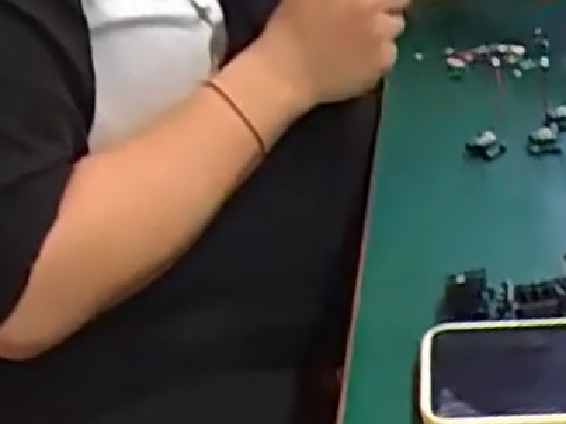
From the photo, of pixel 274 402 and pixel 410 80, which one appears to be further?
pixel 410 80

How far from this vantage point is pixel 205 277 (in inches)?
27.74

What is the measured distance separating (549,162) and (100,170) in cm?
30.5

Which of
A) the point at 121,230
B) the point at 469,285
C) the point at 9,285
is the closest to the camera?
the point at 469,285

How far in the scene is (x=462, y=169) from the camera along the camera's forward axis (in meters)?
0.702

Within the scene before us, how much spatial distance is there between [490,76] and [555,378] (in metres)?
0.444

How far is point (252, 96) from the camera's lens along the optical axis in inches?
29.02

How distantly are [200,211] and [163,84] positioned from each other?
0.088 metres

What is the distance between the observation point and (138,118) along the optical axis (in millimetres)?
702

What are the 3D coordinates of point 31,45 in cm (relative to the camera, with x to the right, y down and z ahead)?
(-13.7, -9.0, 59.2)

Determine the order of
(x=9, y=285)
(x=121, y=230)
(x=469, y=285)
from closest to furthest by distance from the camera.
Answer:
(x=469, y=285) → (x=9, y=285) → (x=121, y=230)

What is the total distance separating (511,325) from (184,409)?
28.5cm

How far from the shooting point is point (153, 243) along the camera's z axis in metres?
0.698

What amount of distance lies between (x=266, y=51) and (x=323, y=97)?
5.9 cm

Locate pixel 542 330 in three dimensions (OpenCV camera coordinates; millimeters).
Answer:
(130, 59, 506)

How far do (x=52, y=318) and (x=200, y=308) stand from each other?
0.108 meters

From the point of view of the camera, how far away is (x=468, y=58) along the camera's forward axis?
2.856ft

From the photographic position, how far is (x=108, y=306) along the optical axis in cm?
69.4

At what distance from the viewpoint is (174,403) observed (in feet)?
2.345

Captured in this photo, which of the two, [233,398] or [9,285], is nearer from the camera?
[9,285]

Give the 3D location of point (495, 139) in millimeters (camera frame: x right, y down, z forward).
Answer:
(146, -50, 705)

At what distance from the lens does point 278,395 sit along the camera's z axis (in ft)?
2.335

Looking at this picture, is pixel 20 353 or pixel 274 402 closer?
pixel 20 353
